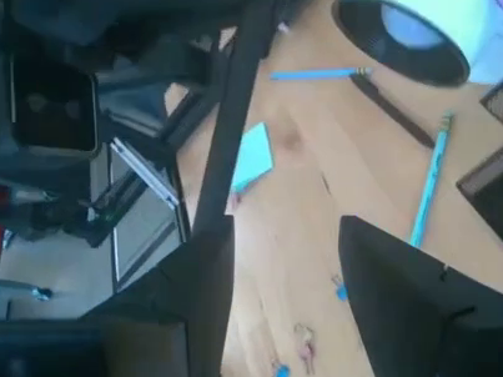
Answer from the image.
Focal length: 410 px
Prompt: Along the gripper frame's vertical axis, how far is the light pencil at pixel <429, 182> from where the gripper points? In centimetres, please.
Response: Down 7.9 centimetres

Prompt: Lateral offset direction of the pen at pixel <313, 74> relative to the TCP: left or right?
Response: Right

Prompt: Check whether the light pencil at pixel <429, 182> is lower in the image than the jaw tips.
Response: No

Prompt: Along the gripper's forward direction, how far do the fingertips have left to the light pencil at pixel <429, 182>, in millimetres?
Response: 227 millimetres

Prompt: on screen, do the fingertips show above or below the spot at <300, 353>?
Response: Above

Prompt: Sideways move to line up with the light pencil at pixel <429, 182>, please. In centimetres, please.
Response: Right 13.9 centimetres

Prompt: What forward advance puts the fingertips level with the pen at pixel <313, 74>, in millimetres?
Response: 438 millimetres

